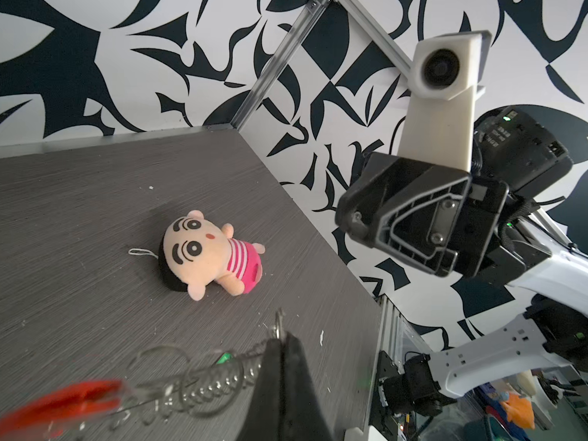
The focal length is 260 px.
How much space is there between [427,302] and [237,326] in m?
0.64

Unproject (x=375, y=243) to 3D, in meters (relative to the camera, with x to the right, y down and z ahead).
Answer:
(0.041, 0.011, 0.135)

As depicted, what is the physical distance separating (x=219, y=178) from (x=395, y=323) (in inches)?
26.21

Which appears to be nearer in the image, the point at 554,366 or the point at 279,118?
the point at 554,366

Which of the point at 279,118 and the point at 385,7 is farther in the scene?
the point at 279,118

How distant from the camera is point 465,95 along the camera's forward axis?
0.528 ft

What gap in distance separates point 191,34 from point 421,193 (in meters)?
0.53

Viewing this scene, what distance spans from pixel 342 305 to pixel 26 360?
60.2 centimetres

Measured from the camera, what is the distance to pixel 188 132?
68.0 centimetres

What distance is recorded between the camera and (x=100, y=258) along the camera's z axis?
0.36 meters

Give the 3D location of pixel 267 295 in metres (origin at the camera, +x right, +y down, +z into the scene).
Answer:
(-0.056, 0.145, 0.544)

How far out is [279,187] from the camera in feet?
2.67

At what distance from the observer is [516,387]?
31.00 inches

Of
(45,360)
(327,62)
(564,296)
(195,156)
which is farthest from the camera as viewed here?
(327,62)

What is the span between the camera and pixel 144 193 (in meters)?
0.47

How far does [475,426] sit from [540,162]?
0.81 m

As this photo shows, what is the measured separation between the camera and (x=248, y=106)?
821 mm

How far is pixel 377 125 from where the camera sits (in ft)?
2.36

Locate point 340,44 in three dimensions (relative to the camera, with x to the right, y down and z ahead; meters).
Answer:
(0.125, -0.445, 0.682)

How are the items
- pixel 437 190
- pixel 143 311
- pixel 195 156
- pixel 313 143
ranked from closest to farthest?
pixel 437 190, pixel 143 311, pixel 195 156, pixel 313 143

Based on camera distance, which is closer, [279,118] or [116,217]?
[116,217]

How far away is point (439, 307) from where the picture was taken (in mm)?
830

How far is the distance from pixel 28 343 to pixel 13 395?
1.73 inches
